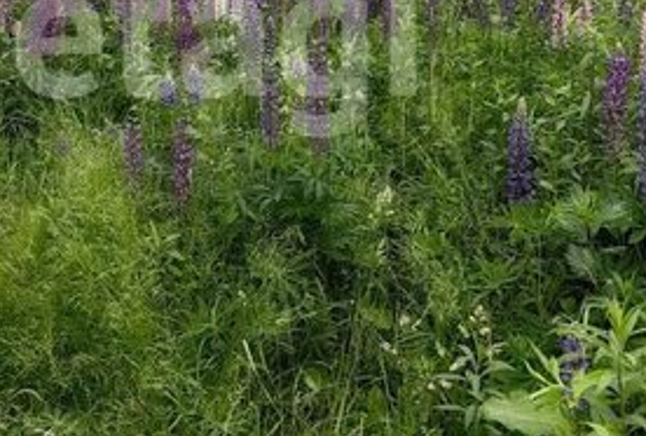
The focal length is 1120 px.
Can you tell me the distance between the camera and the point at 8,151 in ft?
12.6

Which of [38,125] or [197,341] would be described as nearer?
[197,341]

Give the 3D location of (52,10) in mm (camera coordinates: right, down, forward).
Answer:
(-1079, -824, 4367)

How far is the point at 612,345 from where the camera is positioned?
2390 mm

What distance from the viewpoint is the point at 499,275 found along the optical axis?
2885 millimetres

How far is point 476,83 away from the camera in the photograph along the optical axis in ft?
12.0

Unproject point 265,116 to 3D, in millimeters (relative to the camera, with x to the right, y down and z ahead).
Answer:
(-166, -294, 3239)

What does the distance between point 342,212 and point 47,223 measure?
0.83m

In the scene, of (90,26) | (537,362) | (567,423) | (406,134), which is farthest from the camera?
(90,26)

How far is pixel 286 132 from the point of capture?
10.9 feet

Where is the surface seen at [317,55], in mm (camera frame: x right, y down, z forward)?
(-18, -499, 3433)

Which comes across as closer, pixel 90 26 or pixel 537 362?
pixel 537 362

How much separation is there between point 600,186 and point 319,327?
0.84 m

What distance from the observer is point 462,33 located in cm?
417

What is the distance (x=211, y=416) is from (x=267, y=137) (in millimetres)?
886

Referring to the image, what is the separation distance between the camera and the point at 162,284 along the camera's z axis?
2992 mm

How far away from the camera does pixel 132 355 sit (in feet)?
9.22

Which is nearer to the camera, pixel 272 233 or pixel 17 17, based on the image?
pixel 272 233

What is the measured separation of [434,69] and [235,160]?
917 mm

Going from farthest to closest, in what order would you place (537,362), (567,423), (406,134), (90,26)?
(90,26) → (406,134) → (537,362) → (567,423)

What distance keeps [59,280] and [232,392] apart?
22.9 inches

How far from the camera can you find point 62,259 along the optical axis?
3.02 meters

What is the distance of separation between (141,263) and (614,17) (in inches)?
81.0
